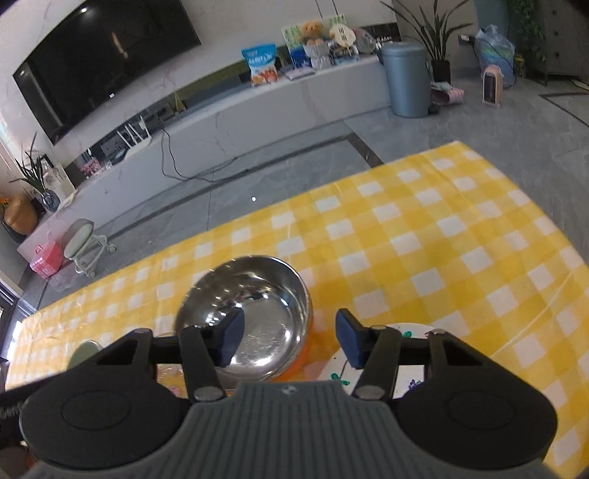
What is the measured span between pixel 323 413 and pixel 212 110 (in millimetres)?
1559

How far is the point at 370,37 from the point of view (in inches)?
48.39

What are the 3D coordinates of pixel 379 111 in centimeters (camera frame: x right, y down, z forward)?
(50.4, -77.6, 137.7)

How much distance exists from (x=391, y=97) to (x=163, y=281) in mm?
1438

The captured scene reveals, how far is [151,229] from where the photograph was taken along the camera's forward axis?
1303 mm

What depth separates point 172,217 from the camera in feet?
4.264

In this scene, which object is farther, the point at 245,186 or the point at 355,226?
the point at 245,186

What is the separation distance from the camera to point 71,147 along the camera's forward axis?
1373 millimetres

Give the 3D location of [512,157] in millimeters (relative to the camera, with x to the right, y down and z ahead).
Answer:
(946, -387, 846)

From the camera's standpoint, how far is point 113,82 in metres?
1.130

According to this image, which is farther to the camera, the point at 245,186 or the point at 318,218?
the point at 245,186

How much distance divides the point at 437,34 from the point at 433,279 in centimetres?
170.1

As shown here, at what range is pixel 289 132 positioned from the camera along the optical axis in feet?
4.695

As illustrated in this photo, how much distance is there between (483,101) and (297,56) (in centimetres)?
114.4

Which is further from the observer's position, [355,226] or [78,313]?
[78,313]

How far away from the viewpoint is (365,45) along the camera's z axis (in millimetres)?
1232

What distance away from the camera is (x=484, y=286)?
225 mm

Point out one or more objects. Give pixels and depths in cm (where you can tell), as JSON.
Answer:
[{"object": "white painted plate", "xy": [408, 331]}, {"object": "steel bowl", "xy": [254, 306], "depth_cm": 23.9}]
